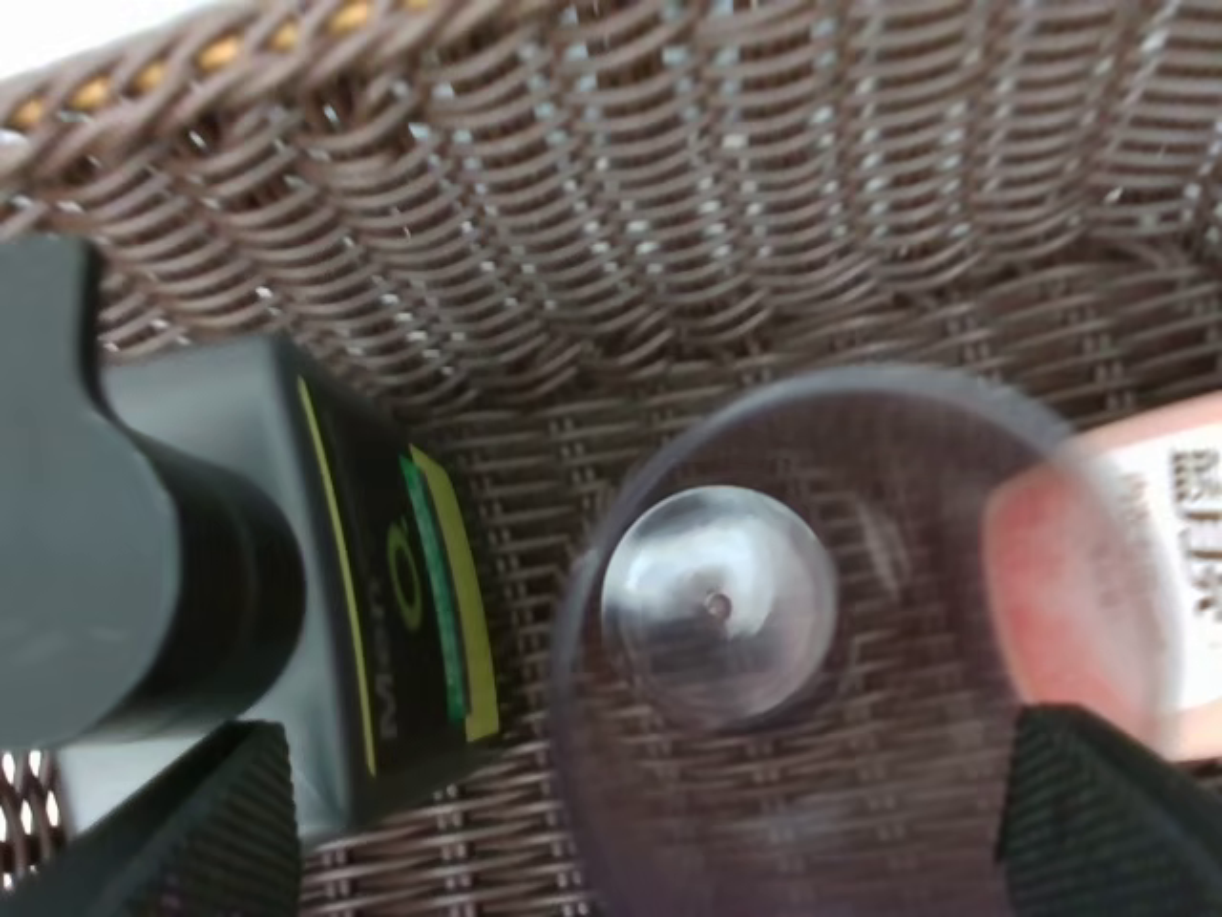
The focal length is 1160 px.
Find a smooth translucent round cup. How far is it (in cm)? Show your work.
Pixel: (804, 640)
Opposite edges: (554, 641), (1163, 641)
Size in pixels = 1163 - 554 = 609 px
Actual size: about 11.1 cm
Distance from the camera = focal length * actual size / size in pixels = 1160 * 11.1 / 609 = 21.1 cm
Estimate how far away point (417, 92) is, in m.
0.172
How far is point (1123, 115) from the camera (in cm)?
19.5
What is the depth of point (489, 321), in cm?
22.4
